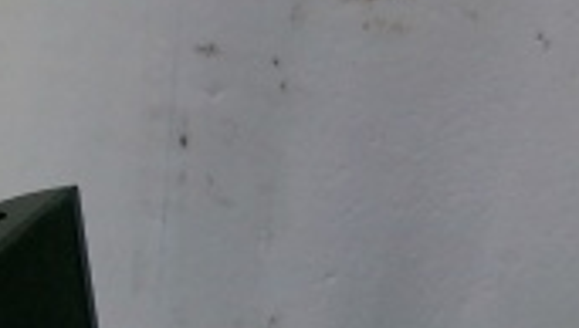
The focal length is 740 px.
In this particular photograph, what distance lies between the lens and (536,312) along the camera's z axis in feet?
0.78

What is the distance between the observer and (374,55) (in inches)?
9.39

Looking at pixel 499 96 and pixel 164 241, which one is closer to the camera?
pixel 499 96

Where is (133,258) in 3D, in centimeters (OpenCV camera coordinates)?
(-5.4, 3.4, 26.6)

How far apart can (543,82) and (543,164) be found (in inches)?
1.03

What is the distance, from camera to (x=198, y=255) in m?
0.26

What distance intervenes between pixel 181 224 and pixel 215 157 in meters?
0.03

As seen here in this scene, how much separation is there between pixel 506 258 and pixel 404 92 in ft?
0.21

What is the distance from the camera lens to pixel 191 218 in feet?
0.85

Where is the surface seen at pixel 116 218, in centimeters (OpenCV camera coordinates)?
(-5.9, 1.9, 26.5)

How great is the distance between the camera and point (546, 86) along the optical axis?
22.8cm

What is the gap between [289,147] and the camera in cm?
24.8

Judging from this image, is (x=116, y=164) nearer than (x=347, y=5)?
No

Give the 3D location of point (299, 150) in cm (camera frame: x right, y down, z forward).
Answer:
(0.4, -0.4, 24.8)

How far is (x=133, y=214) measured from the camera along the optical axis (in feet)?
0.86

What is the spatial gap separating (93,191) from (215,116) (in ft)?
0.17

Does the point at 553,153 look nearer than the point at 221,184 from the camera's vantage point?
Yes

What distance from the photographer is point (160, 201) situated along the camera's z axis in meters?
0.26

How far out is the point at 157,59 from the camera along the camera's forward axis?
0.25 metres

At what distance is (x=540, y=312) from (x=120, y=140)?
6.09 inches

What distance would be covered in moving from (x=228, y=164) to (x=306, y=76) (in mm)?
40
